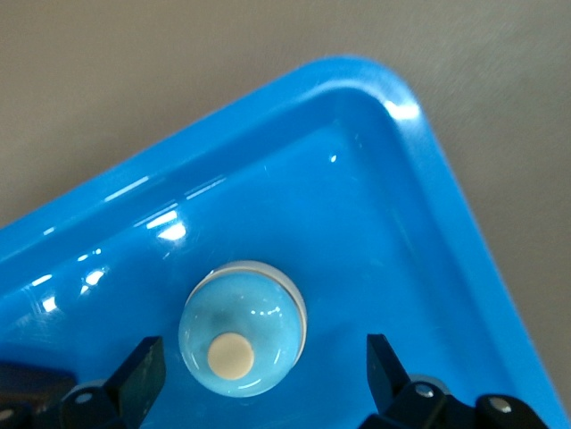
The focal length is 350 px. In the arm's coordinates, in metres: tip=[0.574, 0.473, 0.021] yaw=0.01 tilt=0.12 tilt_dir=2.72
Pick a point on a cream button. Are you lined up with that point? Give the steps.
Cream button: pixel (230, 352)
Going straight down, the gripper lands at: (264, 341)
Gap right in the picture ≈ -0.011 m
Gap up in the picture ≈ 0.004 m
Picture right, in the arm's axes = (cos(yaw), sin(yaw)) = (cos(0.01), sin(0.01)) = (1.000, 0.010)
Picture up, in the arm's axes = (-sin(yaw), cos(yaw)) = (-0.010, 1.000)
Move = gap right × picture right + gap up × picture up = -0.011 × (1.000, 0.010) + 0.004 × (-0.010, 1.000) = (-0.011, 0.004) m
Goal = tip + move = (0.574, 0.473) + (-0.011, 0.004) = (0.563, 0.477) m
Length of the move = √((-0.011)² + 0.004²) = 0.012 m
Lined up (within 0.02 m)? 0.012 < 0.02, so yes
